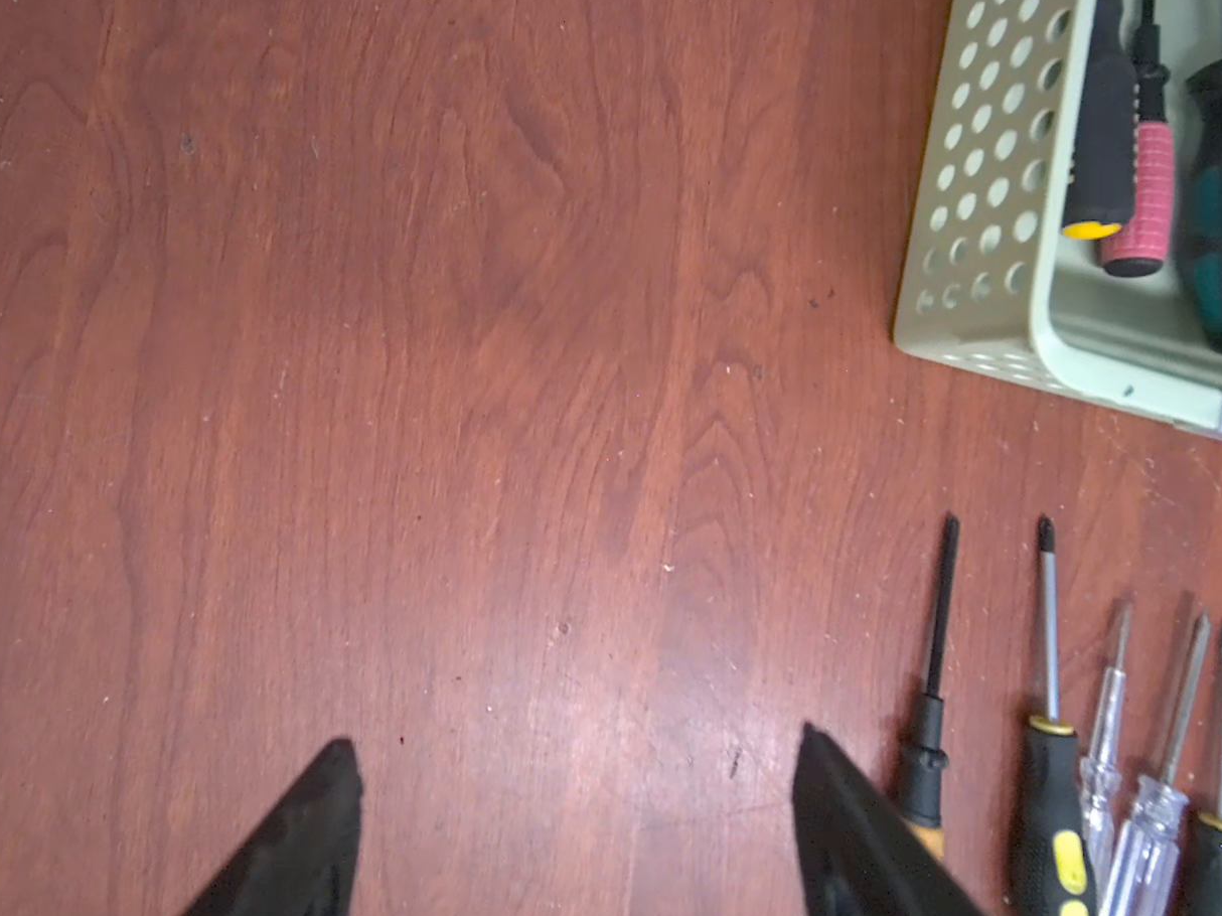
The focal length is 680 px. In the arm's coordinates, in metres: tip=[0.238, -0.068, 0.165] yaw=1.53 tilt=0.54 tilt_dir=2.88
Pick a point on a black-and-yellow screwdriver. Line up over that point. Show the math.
Black-and-yellow screwdriver: pixel (1205, 891)
Where the gripper would land: (520, 546)
Gap right in the image ≈ 0.276 m
Gap up in the image ≈ -0.134 m
Image right, in the arm's axes = (cos(yaw), sin(yaw)) = (cos(1.53), sin(1.53)) = (0.041, 0.999)
Image up, in the arm's axes = (-sin(yaw), cos(yaw)) = (-0.999, 0.041)
Move = gap right × image right + gap up × image up = 0.276 × (0.041, 0.999) + (-0.134) × (-0.999, 0.041) = (0.145, 0.270) m
Target = tip + move = (0.238, -0.068) + (0.145, 0.270) = (0.383, 0.202) m
Length of the move = √(0.145² + 0.270²) = 0.306 m
Lined up already (within 0.02 m)? 0.306 ≥ 0.02, so no
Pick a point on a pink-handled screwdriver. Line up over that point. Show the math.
Pink-handled screwdriver: pixel (1131, 253)
Where the gripper would land: (520, 546)
Gap right in the image ≈ 0.241 m
Gap up in the image ≈ 0.105 m
Image right, in the arm's axes = (cos(yaw), sin(yaw)) = (cos(1.53), sin(1.53)) = (0.041, 0.999)
Image up, in the arm's axes = (-sin(yaw), cos(yaw)) = (-0.999, 0.041)
Move = gap right × image right + gap up × image up = 0.241 × (0.041, 0.999) + 0.105 × (-0.999, 0.041) = (-0.095, 0.245) m
Target = tip + move = (0.238, -0.068) + (-0.095, 0.245) = (0.143, 0.177) m
Length of the move = √((-0.095)² + 0.245²) = 0.263 m
Lined up already (within 0.02 m)? 0.263 ≥ 0.02, so no
